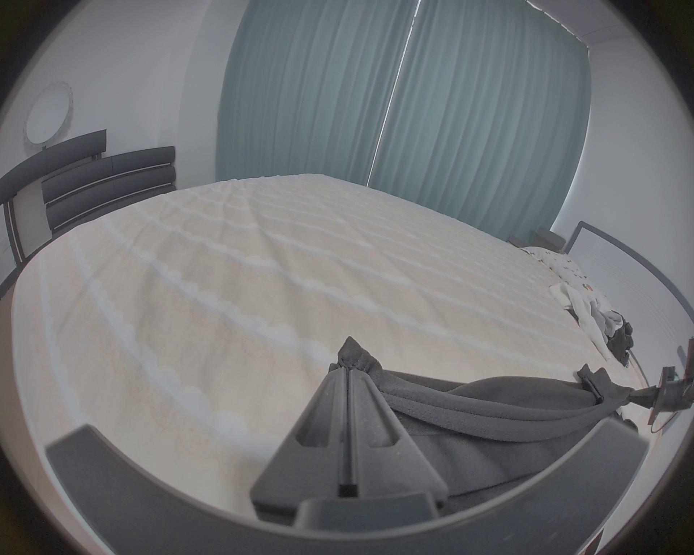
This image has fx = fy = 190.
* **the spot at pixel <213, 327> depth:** 13 centimetres
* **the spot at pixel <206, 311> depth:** 14 centimetres
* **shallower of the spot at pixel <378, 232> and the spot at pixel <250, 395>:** the spot at pixel <250, 395>
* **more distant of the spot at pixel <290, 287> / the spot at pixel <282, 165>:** the spot at pixel <282, 165>
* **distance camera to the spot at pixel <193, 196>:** 37 centimetres
